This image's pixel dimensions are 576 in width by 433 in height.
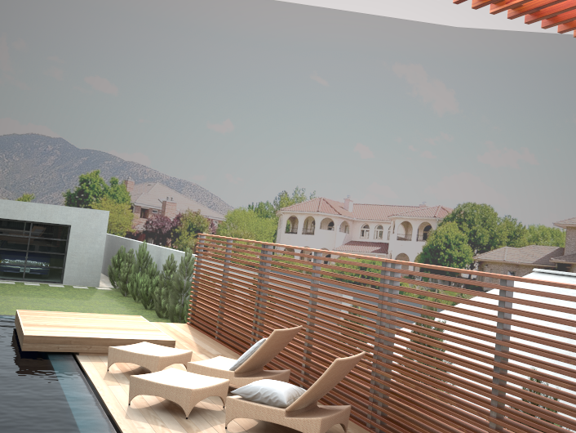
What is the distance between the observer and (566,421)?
504cm

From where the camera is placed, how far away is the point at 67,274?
2661 cm

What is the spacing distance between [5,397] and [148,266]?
15626mm

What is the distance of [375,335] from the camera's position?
296 inches

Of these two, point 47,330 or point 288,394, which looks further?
point 47,330

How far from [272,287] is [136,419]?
11.7ft

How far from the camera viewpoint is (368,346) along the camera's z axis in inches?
306

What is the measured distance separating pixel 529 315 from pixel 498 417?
0.90m

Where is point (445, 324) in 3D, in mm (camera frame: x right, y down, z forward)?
(1425, 975, 6558)

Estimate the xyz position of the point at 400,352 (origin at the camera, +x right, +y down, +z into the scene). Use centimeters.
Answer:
(110, 131, 705)

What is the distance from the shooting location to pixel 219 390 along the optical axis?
25.4 feet

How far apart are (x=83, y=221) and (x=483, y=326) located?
74.6 feet

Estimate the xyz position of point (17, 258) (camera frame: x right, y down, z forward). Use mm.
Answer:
(-9476, 1436, 26108)

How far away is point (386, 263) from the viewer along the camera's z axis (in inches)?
298

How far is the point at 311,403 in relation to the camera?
7.13 metres

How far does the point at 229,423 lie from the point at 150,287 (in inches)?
562

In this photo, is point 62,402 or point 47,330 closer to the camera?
point 62,402

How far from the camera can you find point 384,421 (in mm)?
7198

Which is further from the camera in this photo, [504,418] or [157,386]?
[157,386]

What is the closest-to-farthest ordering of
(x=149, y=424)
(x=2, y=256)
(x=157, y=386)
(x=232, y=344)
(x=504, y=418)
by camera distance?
(x=504, y=418), (x=149, y=424), (x=157, y=386), (x=232, y=344), (x=2, y=256)

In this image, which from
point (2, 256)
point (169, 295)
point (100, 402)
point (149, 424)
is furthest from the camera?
point (2, 256)

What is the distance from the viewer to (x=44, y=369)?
8935 mm

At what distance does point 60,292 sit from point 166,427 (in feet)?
58.6
